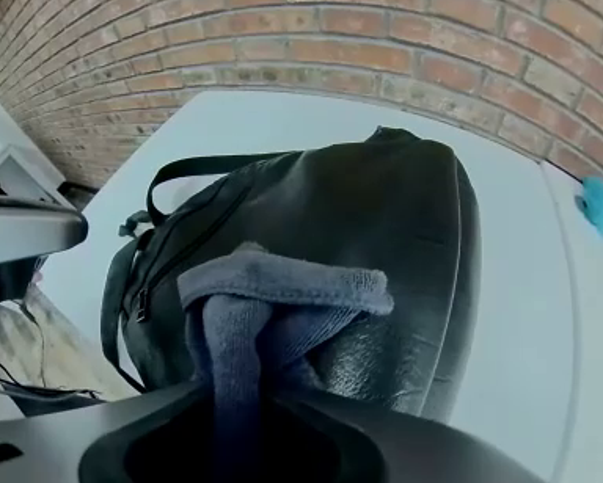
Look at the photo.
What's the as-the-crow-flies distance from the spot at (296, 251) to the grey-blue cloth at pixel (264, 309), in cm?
5.9cm.
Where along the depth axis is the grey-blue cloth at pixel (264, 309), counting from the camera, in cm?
10.1cm.
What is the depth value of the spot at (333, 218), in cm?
15.8cm.
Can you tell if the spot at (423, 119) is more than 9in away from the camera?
Yes.
